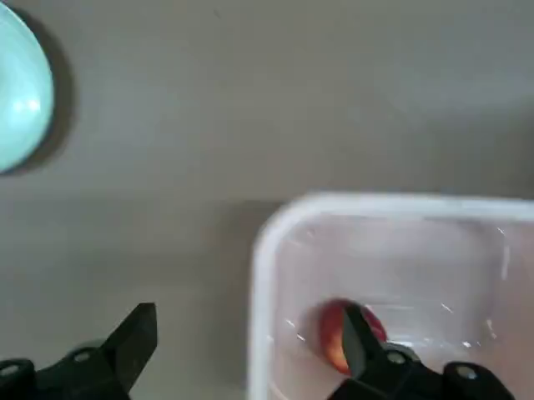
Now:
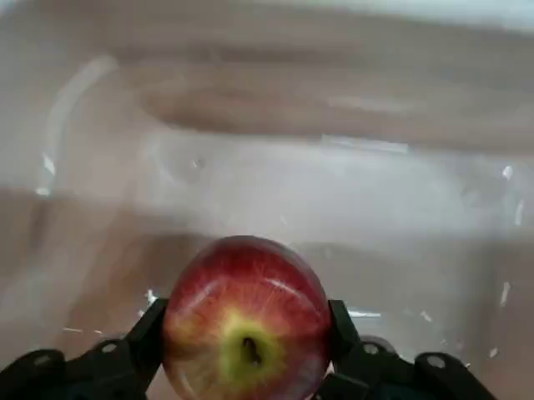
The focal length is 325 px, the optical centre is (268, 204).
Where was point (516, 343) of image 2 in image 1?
[508, 324]
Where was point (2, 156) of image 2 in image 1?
[184, 230]
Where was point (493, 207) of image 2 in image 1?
[490, 242]
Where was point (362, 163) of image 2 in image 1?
[407, 221]
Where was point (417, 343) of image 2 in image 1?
[445, 328]
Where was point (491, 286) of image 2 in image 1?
[491, 290]
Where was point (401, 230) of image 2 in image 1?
[433, 259]
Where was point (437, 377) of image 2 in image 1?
on the gripper
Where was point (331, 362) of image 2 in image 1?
on the gripper
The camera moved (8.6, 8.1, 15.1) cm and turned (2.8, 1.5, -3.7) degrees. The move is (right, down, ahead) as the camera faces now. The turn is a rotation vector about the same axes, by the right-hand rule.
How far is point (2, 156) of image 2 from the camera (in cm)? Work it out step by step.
Same point in image 1: (184, 230)
Lens distortion: small
With the camera's turn undone = (184, 230) rotated by (-2.8, -1.5, 3.7) degrees = (172, 240)
Shift in x = 172 − 2 = 170 px
Pixels from centre = 172 − 268 = -96 px
Depth = (focal length × move right − pixels from centre × move ahead) / shift = (325 × 8.6 − (-96) × 15.1) / 170 = (2795 − (-1449.6)) / 170 = 4244.6 / 170 = 25.0 cm
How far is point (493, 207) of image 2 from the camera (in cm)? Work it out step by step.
Same point in image 1: (490, 242)
Lens distortion: small
With the camera's turn undone = (490, 242) rotated by (-2.8, -1.5, 3.7) degrees = (476, 271)
Shift in y = 271 − 207 = 64 px
Pixels from centre = 271 − 204 = 67 px
Depth = (focal length × move down − pixels from centre × move ahead) / shift = (325 × 8.1 − 67 × 15.1) / 64 = (2632.5 − 1011.7) / 64 = 1620.8 / 64 = 25.3 cm
